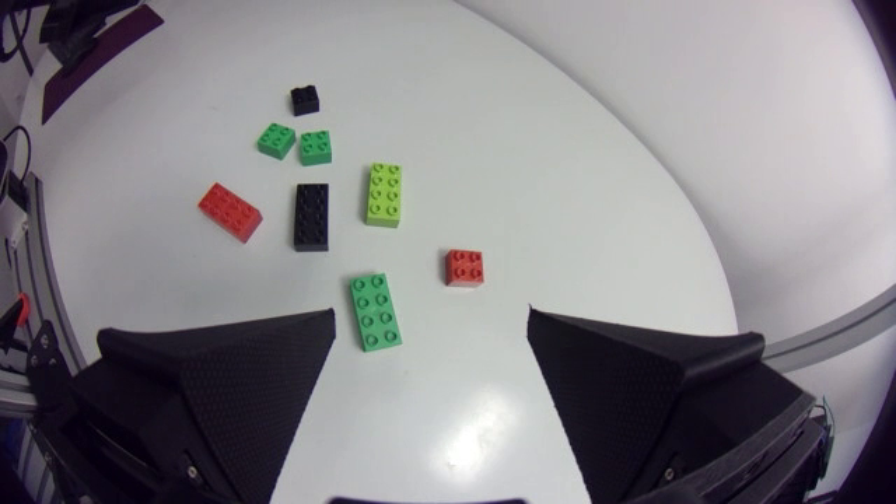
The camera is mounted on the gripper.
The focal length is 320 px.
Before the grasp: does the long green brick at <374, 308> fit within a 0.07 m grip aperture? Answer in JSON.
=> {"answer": true}
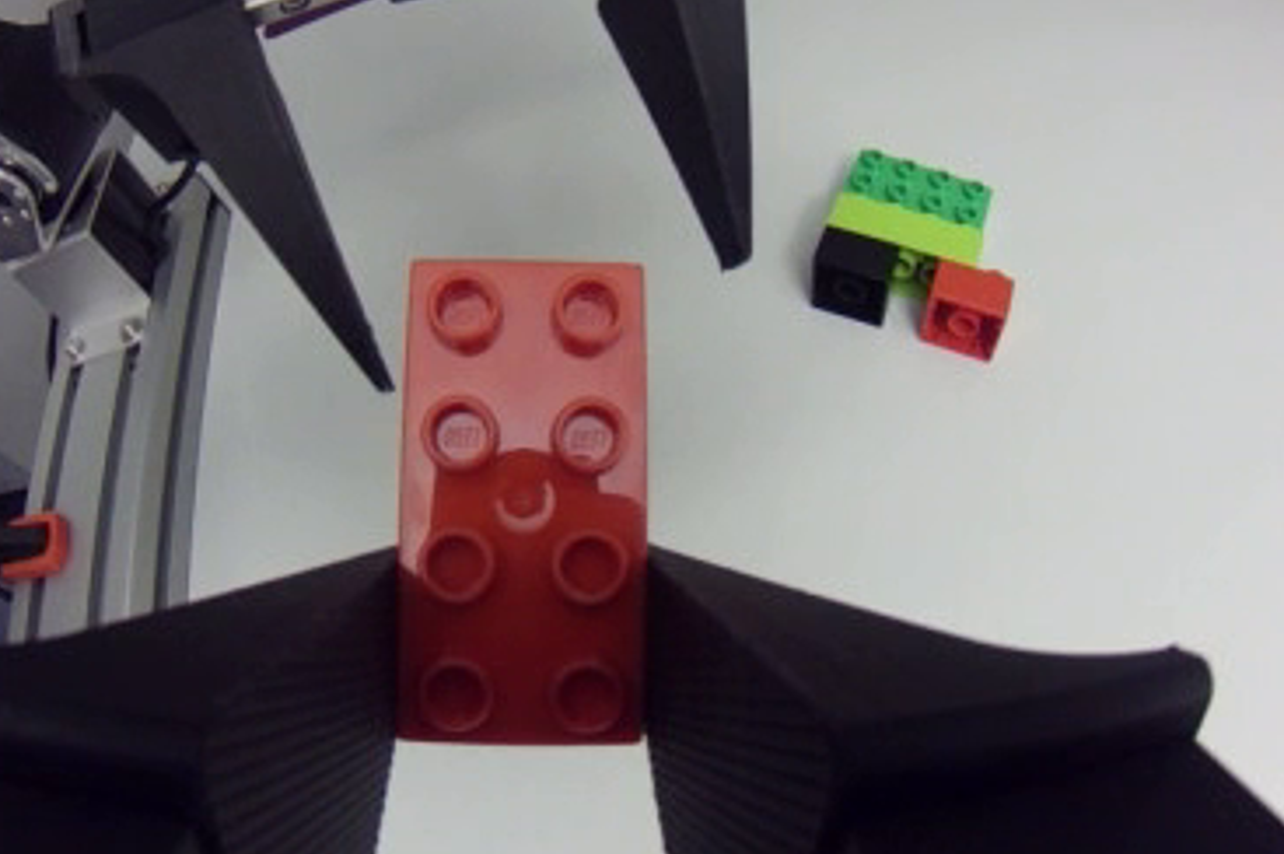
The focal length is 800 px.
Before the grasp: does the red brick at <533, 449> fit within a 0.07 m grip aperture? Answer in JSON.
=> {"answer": true}
